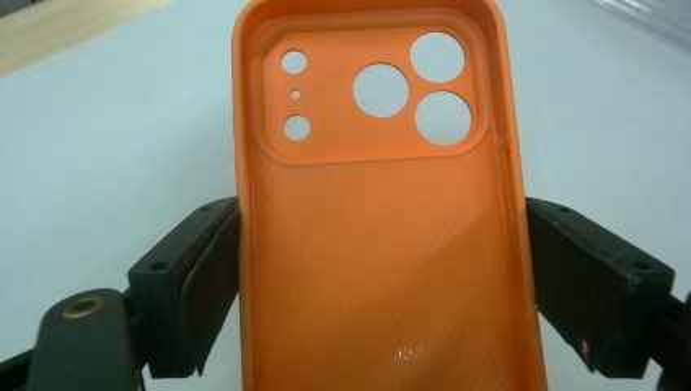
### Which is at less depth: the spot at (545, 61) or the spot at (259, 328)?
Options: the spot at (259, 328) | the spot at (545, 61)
the spot at (259, 328)

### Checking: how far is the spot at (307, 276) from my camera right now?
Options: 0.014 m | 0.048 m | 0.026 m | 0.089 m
0.089 m

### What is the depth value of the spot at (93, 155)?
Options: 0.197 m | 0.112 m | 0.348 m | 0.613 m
0.197 m

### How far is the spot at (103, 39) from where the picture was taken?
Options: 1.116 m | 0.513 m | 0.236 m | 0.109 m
0.236 m

